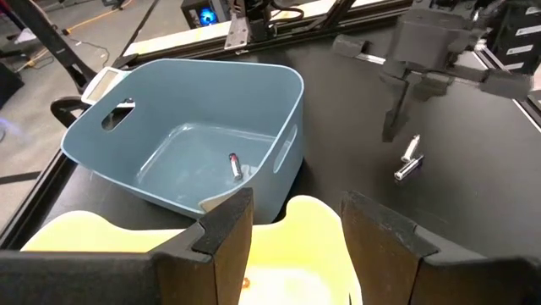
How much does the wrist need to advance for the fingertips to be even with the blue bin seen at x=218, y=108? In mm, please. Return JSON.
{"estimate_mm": 327}
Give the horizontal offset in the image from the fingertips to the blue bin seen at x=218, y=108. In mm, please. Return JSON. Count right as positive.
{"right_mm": -96}
